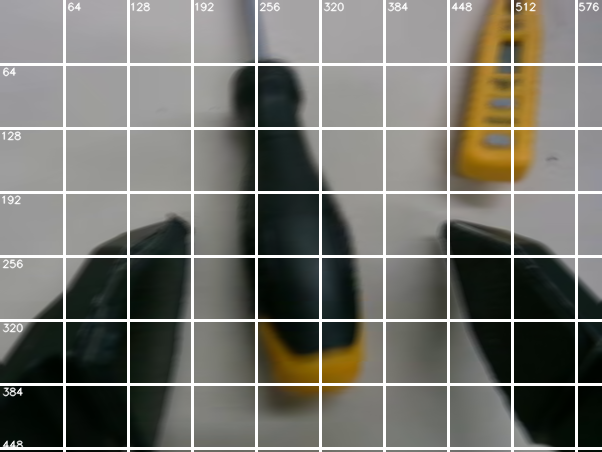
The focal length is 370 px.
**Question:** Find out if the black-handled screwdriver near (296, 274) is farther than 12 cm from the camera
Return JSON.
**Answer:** {"answer": false}

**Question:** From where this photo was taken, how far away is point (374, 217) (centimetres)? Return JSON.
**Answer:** {"answer_cm": 10.9}

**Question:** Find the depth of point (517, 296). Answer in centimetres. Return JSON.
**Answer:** {"answer_cm": 6.8}

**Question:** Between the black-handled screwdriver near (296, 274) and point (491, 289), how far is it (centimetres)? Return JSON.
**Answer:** {"answer_cm": 4.1}

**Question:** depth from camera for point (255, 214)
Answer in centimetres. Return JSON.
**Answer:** {"answer_cm": 8.4}

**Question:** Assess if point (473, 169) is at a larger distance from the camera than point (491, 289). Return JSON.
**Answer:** {"answer": true}

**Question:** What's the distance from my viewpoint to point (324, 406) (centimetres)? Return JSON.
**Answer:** {"answer_cm": 8.6}

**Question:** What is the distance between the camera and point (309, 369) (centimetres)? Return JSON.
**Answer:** {"answer_cm": 7.1}

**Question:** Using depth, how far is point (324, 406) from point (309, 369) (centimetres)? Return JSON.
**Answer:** {"answer_cm": 2.0}

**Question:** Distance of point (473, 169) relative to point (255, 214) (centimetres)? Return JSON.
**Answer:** {"answer_cm": 6.5}

